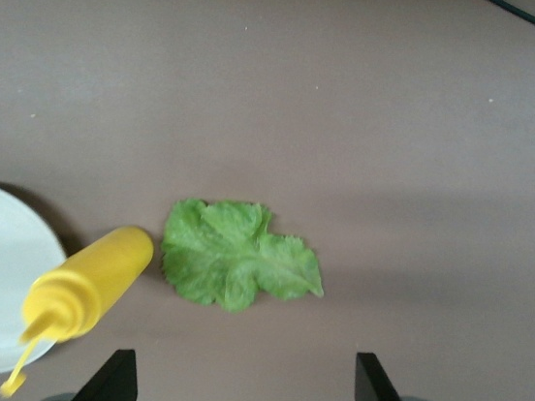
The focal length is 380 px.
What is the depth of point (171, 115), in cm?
35.1
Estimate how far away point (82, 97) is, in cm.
34.8
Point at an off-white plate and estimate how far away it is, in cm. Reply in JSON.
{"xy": [10, 246], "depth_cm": 36.9}
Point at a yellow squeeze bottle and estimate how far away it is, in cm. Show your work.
Location: (65, 302)
Opposite edges: (42, 276), (88, 331)
Size in the image = √((88 - 42)² + (331 - 276)²) = 72 px
Physical size ≈ 4.6 cm
Distance from the camera = focal length · physical size / size in the image = 380 · 4.6 / 72 = 24.3 cm
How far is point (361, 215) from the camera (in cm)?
37.4
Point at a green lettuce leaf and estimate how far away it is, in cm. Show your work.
Location: (223, 257)
Opposite edges: (162, 252), (317, 260)
Size in the image = √((317 - 162)² + (260 - 252)²) = 155 px
Physical size ≈ 15.2 cm
Distance from the camera = focal length · physical size / size in the image = 380 · 15.2 / 155 = 37.3 cm
